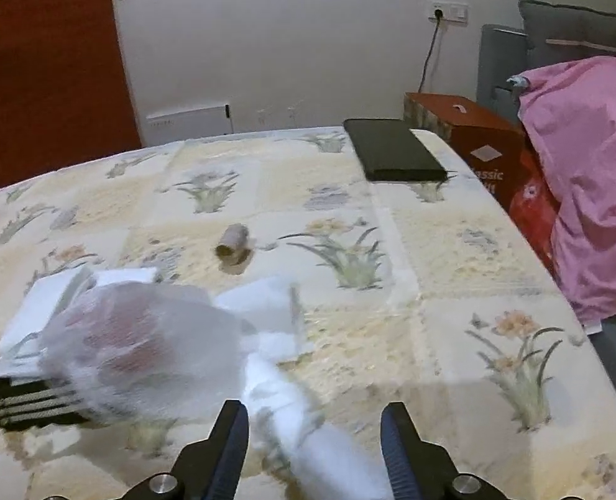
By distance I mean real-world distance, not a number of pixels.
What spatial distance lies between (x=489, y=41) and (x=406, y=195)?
1.49 meters

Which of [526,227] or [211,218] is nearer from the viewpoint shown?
[211,218]

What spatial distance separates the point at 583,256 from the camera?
2.609ft

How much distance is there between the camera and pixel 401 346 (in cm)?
19.0

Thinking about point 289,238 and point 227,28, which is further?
point 227,28

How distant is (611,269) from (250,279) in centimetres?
88.0

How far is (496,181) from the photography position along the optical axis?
1186mm

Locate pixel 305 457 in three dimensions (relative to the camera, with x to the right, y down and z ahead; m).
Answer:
(-0.001, 0.075, 0.125)

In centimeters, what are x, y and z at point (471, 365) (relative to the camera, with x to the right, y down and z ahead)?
(8.4, 5.7, 17.7)

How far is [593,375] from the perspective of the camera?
16.3 cm

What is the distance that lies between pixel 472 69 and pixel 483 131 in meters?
0.58

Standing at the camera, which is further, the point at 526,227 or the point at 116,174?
the point at 526,227

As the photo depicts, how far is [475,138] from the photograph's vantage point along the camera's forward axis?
111.2 centimetres

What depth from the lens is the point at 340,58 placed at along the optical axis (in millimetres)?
1492

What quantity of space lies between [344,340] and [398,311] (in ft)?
0.12

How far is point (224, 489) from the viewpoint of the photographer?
0.250 feet

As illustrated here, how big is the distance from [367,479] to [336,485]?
0.036 feet

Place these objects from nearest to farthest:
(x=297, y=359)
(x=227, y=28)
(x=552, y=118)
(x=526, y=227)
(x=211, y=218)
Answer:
(x=297, y=359)
(x=211, y=218)
(x=552, y=118)
(x=526, y=227)
(x=227, y=28)

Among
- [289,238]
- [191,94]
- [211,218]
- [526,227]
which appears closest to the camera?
[289,238]

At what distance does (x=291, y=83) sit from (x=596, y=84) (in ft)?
3.94

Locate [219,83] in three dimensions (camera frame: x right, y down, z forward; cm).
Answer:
(-39.1, -75.8, 157.5)

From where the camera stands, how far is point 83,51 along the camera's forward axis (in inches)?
44.48

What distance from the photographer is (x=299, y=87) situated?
157.9 cm
